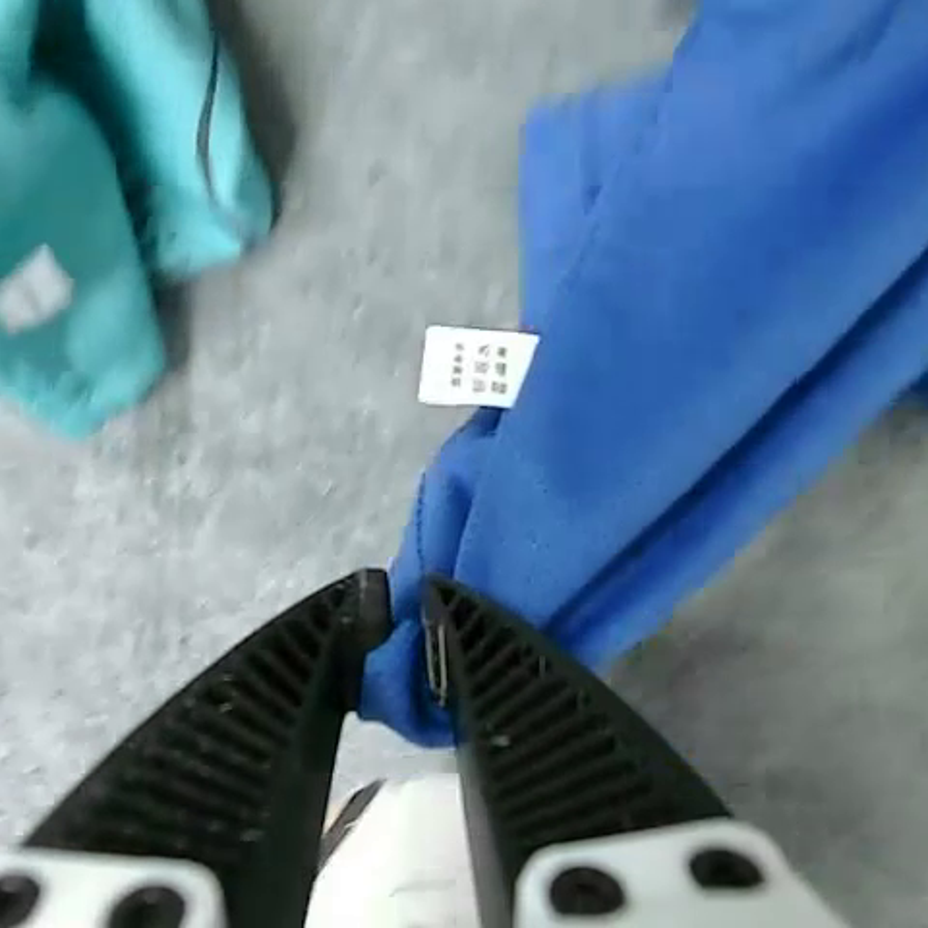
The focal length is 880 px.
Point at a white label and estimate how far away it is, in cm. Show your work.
Pixel: (478, 368)
Edge pixels: (475, 404), (481, 329)
Size in pixels = sqrt((481 - 475)^2 + (404 - 329)^2) = 75 px
Actual size: about 2.0 cm
Distance = focal length * actual size / size in pixels = 880 * 2.0 / 75 = 23.5 cm
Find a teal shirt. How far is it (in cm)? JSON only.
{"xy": [31, 192], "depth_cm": 18.7}
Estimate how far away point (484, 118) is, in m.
0.223
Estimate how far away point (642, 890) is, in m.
0.072
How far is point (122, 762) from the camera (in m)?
0.091
